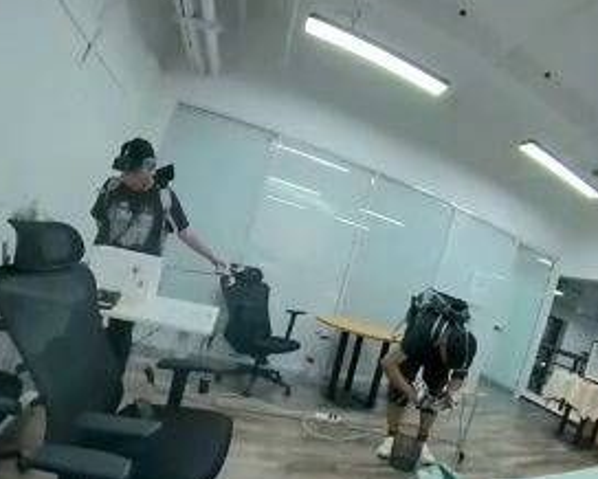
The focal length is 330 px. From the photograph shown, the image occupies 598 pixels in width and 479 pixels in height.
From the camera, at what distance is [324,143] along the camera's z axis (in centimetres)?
368.4

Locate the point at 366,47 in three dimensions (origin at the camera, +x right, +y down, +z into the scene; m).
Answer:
(0.413, -1.490, 2.512)

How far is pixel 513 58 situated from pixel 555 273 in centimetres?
321.5

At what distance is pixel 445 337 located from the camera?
1.739m

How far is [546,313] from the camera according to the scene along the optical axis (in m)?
3.909

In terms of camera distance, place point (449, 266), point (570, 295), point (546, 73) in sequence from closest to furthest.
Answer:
point (546, 73), point (449, 266), point (570, 295)

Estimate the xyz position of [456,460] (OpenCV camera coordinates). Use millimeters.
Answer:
(1048, 1584, 1847)

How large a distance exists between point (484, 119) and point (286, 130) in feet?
7.537

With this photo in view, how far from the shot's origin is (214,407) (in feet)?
7.295

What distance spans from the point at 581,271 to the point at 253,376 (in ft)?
15.207

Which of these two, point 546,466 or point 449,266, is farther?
point 449,266

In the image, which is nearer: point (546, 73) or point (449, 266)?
point (546, 73)

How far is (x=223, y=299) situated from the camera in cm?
335.9

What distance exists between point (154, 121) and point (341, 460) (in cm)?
337.0

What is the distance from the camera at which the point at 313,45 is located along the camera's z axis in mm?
3584

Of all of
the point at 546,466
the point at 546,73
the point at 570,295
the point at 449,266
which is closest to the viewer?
the point at 546,466

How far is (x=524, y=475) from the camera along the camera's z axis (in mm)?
1644

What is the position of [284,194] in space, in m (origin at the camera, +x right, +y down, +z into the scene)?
(-0.147, -0.452, 3.567)

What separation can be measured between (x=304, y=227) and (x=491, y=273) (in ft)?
8.251

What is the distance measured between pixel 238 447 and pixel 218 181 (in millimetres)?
2454

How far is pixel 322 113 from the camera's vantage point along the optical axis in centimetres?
369.9

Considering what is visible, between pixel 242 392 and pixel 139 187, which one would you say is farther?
pixel 242 392

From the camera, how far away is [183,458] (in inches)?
36.23
